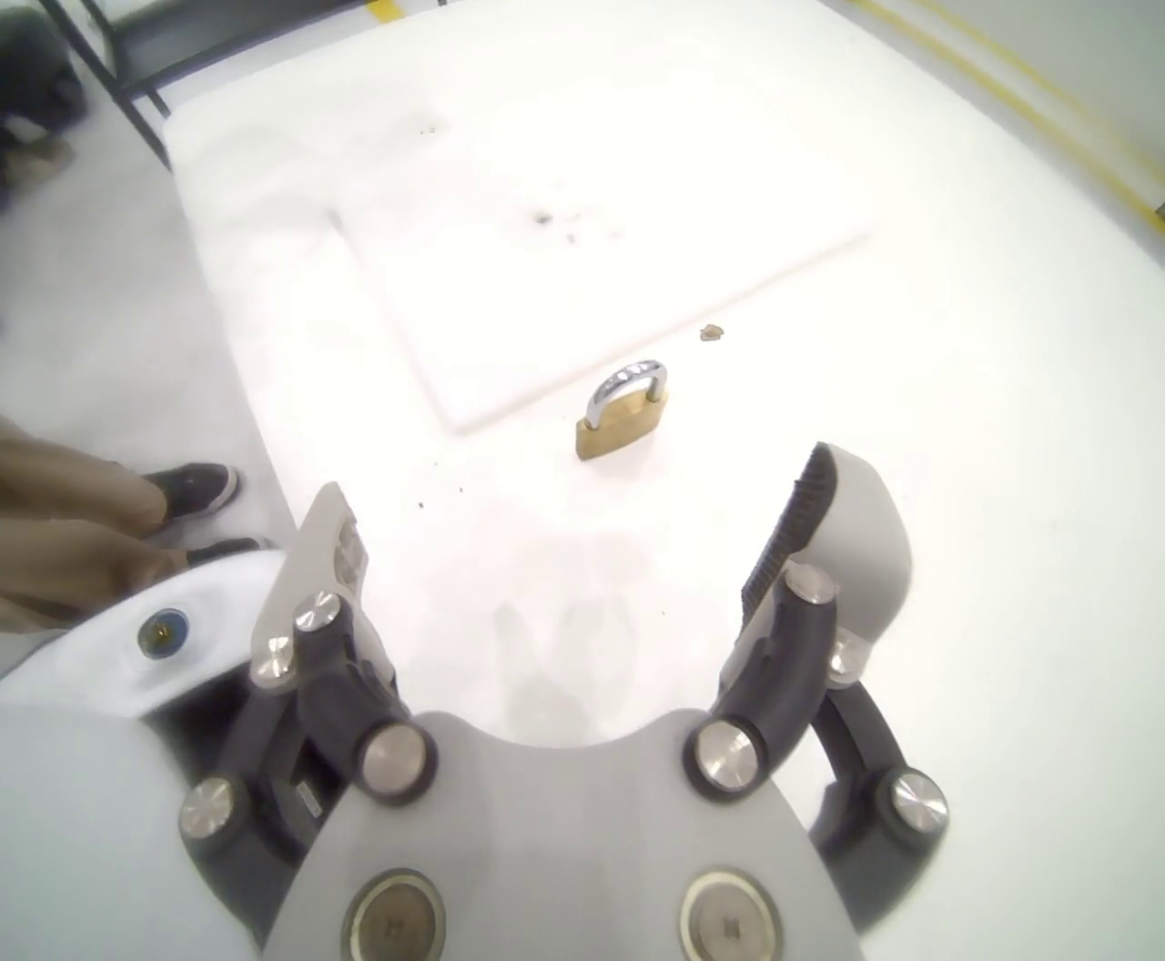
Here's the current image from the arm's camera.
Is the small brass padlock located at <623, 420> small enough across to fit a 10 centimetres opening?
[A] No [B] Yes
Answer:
[B] Yes
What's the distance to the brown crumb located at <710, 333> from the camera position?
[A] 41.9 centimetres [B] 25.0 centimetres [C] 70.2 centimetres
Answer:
[B] 25.0 centimetres
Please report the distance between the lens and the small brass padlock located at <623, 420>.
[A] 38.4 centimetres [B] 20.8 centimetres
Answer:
[B] 20.8 centimetres
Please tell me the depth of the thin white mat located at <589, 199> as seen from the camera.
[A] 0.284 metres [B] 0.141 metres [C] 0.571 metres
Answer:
[A] 0.284 metres
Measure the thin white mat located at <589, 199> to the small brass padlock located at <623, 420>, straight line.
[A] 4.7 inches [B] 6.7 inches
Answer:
[B] 6.7 inches
